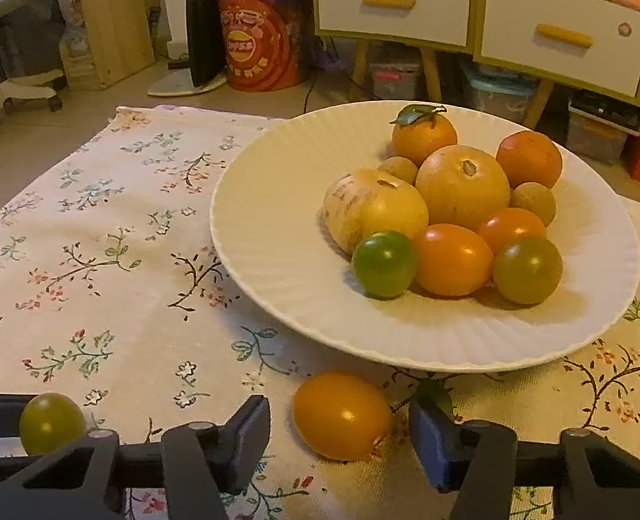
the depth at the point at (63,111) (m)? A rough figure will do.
1.4
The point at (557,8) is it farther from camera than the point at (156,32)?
No
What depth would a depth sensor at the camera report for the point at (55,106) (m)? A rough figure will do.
1.4
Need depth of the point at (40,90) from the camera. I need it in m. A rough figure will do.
1.4
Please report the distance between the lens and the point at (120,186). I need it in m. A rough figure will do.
0.3
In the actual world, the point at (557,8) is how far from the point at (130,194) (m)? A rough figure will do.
0.9
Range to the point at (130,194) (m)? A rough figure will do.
0.3
